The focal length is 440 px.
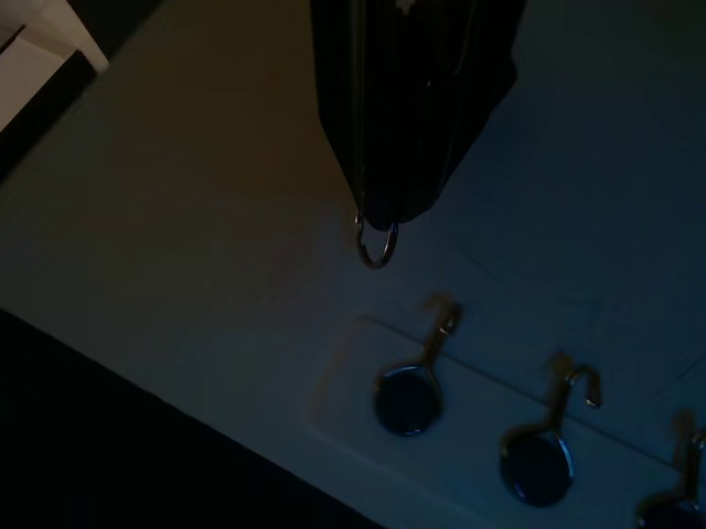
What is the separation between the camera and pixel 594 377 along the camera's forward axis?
0.134 m

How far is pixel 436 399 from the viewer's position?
0.133 m

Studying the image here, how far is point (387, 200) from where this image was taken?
9.1 cm

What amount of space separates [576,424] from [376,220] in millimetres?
90

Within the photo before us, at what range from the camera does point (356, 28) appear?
0.066m

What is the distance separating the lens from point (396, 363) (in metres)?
0.137

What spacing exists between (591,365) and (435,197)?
84mm

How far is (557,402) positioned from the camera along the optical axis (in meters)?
0.132

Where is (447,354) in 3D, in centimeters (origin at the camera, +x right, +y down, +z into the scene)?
(2.9, 2.6, 13.6)

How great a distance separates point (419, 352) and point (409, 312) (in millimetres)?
13

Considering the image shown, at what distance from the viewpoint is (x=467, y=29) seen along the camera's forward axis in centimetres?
6.5

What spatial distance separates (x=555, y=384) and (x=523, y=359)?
12 millimetres

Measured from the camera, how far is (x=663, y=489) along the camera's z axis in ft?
0.415

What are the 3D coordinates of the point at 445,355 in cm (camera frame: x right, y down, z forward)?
(2.9, 2.6, 13.6)

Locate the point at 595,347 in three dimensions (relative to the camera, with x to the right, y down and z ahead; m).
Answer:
(0.076, 0.024, 0.137)

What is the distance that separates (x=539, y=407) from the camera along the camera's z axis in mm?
132
